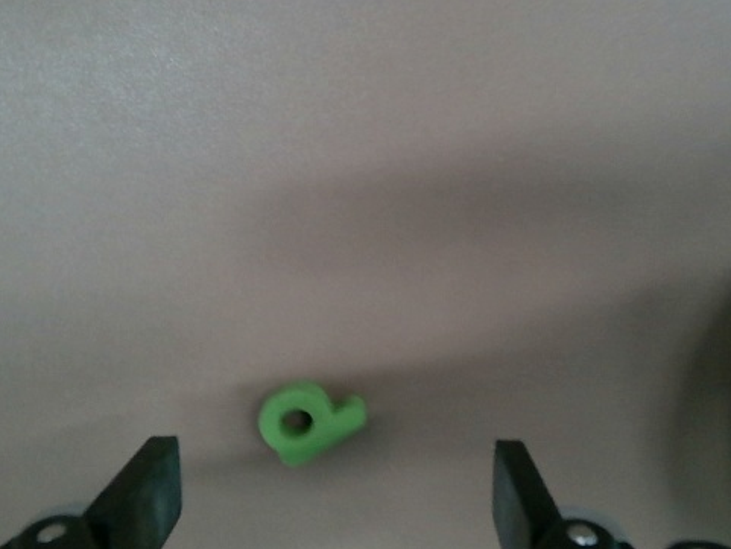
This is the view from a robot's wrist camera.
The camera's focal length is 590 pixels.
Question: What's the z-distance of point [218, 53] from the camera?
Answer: 17.7 cm

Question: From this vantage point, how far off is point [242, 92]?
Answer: 18.0 cm

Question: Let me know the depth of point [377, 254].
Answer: 19.2 cm

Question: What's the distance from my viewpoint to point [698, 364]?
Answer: 20.0 cm

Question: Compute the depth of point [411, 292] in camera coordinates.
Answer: 19.5 cm

